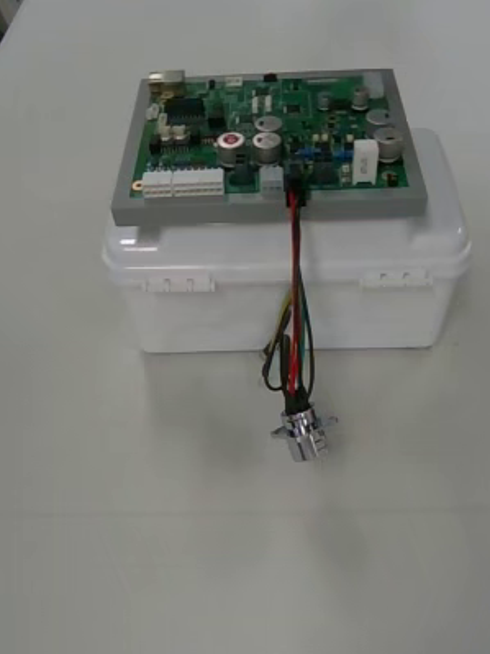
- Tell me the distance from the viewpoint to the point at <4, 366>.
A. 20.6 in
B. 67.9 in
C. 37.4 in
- A
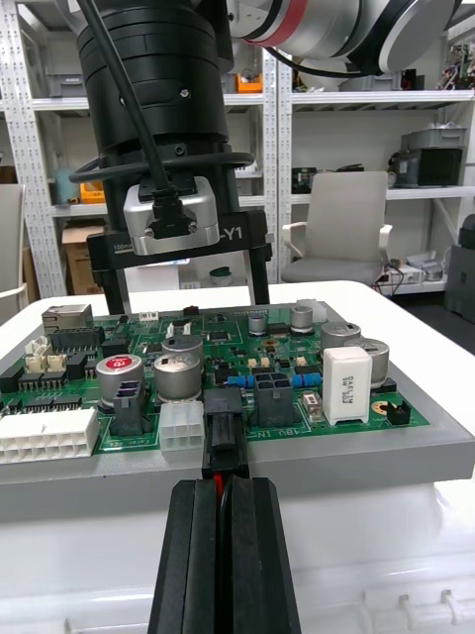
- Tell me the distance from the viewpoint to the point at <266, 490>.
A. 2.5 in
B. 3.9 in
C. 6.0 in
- B
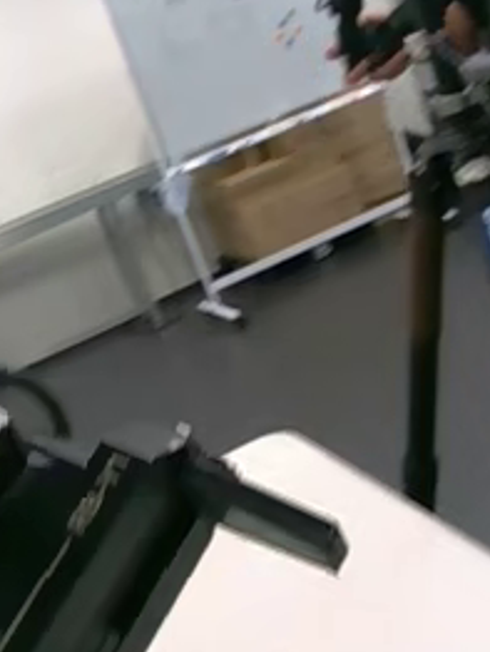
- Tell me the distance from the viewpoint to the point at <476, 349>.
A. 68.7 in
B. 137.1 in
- B
